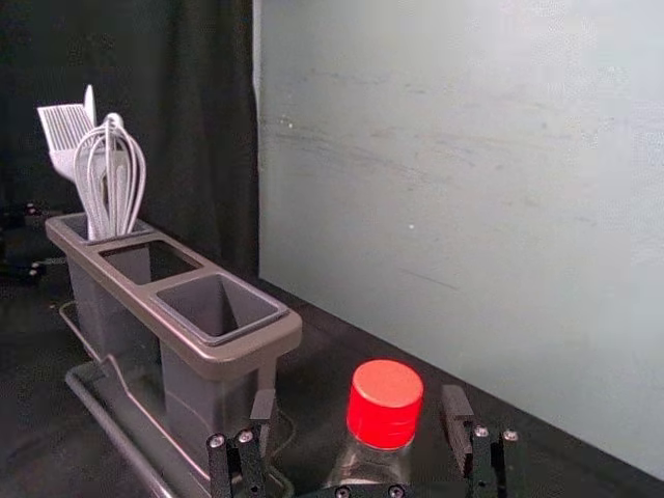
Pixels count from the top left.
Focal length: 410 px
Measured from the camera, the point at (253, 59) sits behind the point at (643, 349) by 30.1 cm.
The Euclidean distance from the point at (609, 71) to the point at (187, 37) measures 73.8 cm.
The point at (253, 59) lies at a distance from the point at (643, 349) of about 88.3 cm.
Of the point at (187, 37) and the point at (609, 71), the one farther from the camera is the point at (187, 37).
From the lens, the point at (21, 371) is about 38.3 cm away.
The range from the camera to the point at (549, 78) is 56.7 cm.
